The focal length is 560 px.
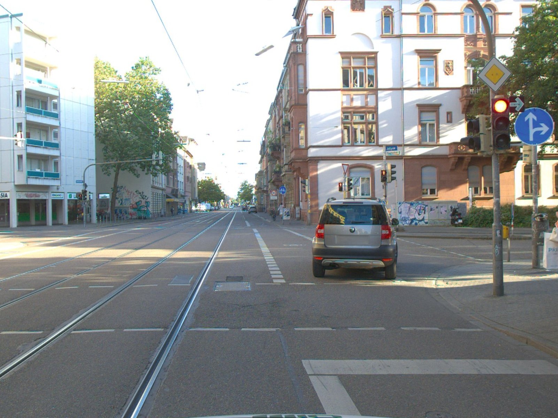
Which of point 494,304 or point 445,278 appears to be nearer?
point 494,304

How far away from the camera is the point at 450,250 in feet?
62.3

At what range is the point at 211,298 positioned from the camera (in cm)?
943

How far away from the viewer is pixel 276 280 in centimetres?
1171

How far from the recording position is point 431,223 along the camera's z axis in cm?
3828

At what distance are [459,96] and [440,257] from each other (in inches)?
1132

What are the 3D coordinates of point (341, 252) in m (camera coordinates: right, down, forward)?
(1.27, 0.85, 11.44)

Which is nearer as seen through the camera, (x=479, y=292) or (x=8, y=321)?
(x=8, y=321)

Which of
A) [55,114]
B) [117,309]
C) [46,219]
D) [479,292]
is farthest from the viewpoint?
[46,219]

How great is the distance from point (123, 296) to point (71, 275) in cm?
426

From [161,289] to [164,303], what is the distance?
154 centimetres

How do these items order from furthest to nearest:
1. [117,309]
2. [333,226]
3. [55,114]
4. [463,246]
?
1. [55,114]
2. [463,246]
3. [333,226]
4. [117,309]

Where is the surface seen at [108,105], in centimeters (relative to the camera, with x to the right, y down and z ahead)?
(-1965, -1143, 6450)

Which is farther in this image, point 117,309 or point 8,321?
point 117,309

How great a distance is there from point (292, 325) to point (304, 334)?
0.42 metres

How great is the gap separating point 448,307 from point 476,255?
30.2 ft

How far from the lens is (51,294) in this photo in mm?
10008

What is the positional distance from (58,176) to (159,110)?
19.3m

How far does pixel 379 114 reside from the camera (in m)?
42.6

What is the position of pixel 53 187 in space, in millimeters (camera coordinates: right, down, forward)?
(-22311, -2012, 55309)

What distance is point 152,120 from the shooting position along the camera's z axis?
6838cm

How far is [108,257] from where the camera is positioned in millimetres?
17969

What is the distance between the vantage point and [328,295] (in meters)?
9.82
